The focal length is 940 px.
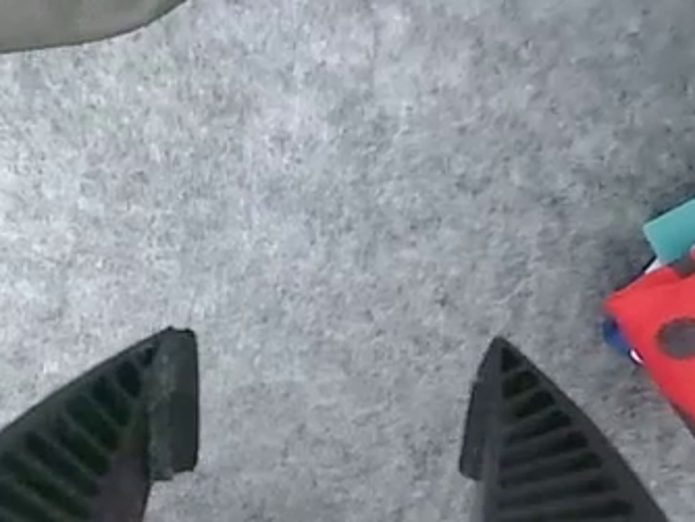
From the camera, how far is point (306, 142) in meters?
0.234

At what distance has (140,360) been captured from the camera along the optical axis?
4.93 inches

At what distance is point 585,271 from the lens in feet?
0.836

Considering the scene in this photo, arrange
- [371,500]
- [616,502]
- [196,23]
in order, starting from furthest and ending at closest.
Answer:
[371,500]
[196,23]
[616,502]

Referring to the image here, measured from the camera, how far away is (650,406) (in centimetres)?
27.1

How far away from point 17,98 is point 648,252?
0.164 m

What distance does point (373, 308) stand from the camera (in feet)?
0.827

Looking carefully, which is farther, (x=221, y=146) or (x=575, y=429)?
(x=221, y=146)

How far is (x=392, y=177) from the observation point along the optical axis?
0.787 ft

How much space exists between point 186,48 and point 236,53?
12 millimetres

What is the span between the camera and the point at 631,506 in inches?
3.95

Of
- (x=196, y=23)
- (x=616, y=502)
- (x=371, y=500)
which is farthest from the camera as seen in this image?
(x=371, y=500)

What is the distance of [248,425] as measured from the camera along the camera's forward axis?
0.855ft

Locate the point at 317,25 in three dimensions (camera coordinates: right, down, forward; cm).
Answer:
(-0.7, -5.6, 22.4)

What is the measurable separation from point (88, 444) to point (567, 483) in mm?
52

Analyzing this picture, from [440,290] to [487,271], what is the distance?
1.3 cm

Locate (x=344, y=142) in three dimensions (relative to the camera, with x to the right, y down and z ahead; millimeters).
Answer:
(-1, -30, 235)

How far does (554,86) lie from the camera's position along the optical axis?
0.774 feet

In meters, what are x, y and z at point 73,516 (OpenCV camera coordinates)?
(-0.028, 0.026, 0.096)

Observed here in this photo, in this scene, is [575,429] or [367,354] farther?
[367,354]

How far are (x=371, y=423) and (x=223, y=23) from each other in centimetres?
11.5

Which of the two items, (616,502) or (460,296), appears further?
(460,296)

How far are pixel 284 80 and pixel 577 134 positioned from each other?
74 millimetres
